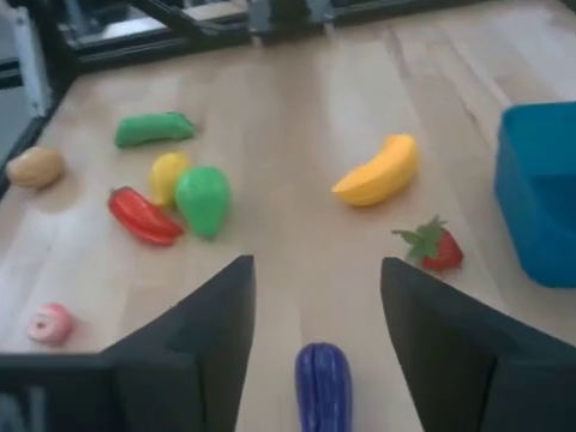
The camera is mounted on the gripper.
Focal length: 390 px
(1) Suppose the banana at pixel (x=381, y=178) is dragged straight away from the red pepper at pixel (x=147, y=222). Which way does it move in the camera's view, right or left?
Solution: right
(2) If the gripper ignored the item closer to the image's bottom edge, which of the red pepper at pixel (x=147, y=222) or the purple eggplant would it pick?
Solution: the red pepper
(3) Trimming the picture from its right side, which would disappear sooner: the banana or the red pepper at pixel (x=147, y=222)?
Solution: the banana
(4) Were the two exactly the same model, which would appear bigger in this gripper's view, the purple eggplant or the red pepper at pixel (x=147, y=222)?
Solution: the purple eggplant
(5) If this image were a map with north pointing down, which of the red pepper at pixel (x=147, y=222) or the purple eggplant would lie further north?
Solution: the purple eggplant
